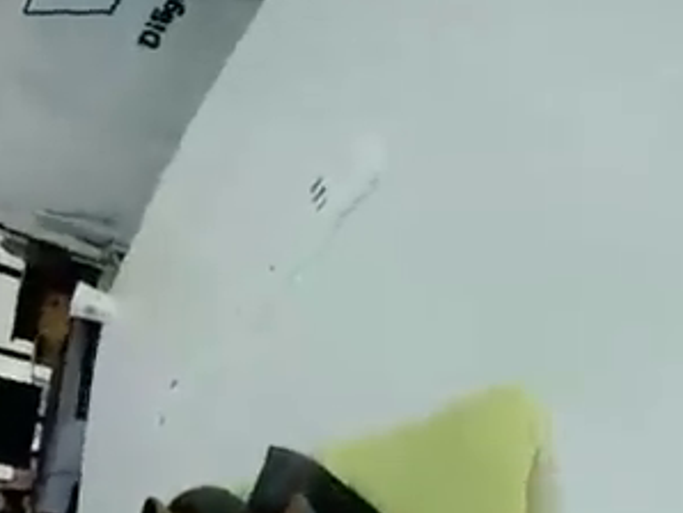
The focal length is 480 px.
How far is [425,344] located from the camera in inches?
6.53

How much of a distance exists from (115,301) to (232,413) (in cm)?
73.5

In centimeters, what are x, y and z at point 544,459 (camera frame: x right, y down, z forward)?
(5.4, 4.9, 10.9)

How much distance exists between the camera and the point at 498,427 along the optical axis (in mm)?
119

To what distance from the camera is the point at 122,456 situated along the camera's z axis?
477mm

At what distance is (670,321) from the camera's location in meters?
0.097

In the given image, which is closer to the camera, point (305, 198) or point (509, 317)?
point (509, 317)

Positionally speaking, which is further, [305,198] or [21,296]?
[21,296]

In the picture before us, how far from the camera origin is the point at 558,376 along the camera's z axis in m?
0.118

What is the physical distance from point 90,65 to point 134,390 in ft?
7.251

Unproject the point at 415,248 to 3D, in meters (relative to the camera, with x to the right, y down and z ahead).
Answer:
(0.029, -0.004, 0.190)

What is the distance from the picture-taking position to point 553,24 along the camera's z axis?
167mm

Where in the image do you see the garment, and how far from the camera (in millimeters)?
[464,472], 122 millimeters

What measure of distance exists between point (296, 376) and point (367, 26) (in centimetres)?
24.7

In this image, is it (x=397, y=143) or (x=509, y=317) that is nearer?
(x=509, y=317)

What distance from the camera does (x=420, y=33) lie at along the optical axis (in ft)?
0.826

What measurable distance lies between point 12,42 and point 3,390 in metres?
2.049

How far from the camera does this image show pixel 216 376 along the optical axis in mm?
313
